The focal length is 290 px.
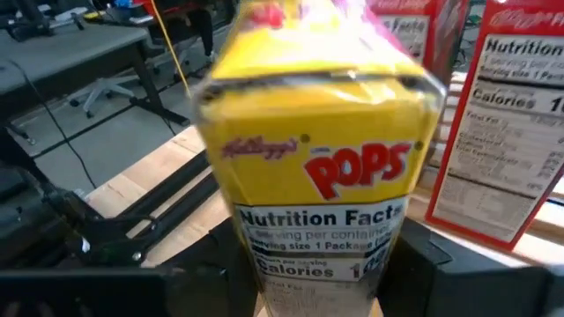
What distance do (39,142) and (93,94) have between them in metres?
0.601

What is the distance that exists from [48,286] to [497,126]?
0.133 meters

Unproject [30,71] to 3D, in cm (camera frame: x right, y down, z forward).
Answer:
(-48.7, -16.5, 53.7)

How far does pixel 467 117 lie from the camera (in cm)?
11.2

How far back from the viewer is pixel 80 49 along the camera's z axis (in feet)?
2.046

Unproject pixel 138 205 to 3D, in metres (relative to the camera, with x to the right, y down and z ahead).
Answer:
(-0.214, 0.068, 0.410)

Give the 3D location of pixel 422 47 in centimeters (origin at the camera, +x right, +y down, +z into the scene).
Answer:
(5.5, -4.5, 11.5)

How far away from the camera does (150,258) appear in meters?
0.359

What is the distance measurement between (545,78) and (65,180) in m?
2.323

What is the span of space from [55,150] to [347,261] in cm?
271.4

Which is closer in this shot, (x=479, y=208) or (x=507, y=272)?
(x=507, y=272)

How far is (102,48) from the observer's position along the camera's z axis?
0.624 m

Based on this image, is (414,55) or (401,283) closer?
(401,283)

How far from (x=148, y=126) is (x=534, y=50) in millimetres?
2465

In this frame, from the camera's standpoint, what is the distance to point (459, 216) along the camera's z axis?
0.474 feet

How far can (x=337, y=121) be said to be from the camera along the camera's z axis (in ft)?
0.154

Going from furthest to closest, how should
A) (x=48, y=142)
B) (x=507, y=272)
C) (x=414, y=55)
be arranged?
(x=48, y=142), (x=414, y=55), (x=507, y=272)

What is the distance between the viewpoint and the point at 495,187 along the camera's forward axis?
0.402 ft

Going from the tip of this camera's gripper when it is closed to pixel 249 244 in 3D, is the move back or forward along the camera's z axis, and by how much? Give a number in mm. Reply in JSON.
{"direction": "back", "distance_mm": 42}

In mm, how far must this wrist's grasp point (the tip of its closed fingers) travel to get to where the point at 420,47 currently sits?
77

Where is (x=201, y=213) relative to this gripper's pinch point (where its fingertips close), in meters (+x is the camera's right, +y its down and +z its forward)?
(-0.133, 0.060, 0.300)

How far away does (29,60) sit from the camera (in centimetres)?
58.5

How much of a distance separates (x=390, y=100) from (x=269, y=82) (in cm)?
2.0

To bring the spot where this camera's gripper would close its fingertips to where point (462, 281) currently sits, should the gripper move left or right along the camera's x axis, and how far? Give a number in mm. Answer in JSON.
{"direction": "right", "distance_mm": 21}

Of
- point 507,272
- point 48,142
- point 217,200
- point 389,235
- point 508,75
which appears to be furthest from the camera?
point 48,142

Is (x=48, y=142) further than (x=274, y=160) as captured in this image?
Yes

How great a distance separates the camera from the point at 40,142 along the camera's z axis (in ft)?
7.315
